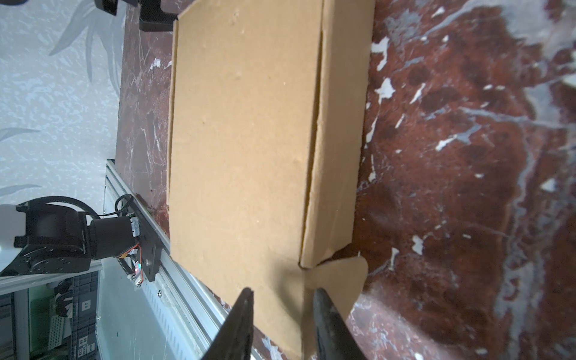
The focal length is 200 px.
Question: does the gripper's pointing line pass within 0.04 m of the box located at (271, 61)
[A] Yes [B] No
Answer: B

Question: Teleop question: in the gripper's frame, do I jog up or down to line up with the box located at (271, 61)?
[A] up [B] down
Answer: A

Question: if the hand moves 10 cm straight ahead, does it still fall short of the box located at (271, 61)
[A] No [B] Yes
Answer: A

